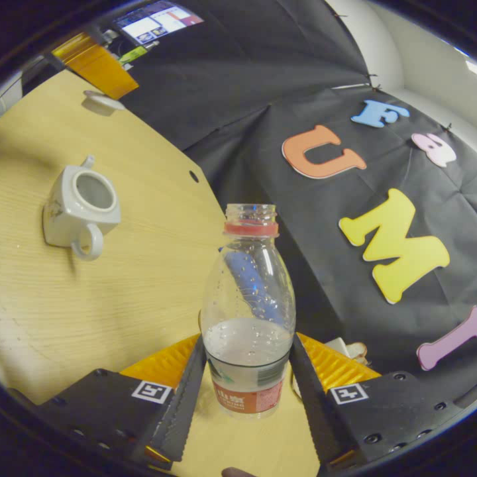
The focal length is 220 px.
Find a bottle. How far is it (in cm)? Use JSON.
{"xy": [248, 295], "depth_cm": 11.9}
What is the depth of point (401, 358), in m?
0.510
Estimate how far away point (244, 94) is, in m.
0.765
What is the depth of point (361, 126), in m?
0.720
